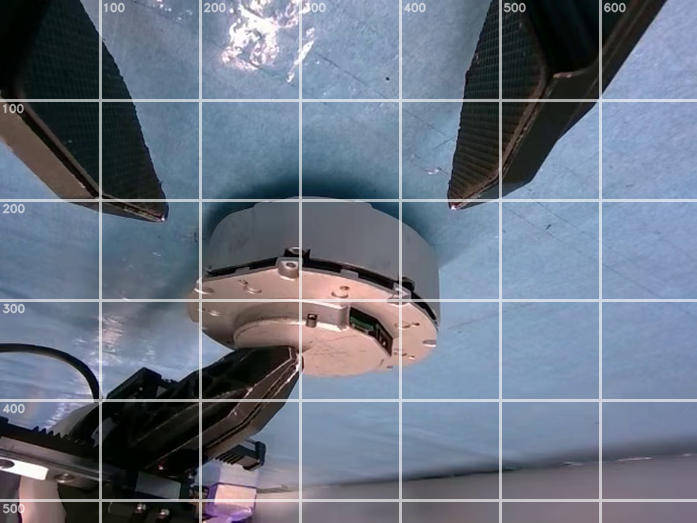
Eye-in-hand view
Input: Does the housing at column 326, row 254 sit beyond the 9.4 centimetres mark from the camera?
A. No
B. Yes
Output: B
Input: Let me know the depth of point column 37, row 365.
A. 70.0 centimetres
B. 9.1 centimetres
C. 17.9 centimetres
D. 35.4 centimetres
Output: D
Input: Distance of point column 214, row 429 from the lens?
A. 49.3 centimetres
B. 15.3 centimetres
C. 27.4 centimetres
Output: B
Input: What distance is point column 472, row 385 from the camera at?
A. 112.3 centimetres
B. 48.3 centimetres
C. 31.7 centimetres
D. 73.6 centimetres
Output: C
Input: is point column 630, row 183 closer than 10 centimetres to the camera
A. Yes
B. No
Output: B
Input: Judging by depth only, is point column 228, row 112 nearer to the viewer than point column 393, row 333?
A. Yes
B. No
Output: A
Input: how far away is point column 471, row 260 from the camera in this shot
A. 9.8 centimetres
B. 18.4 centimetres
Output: B
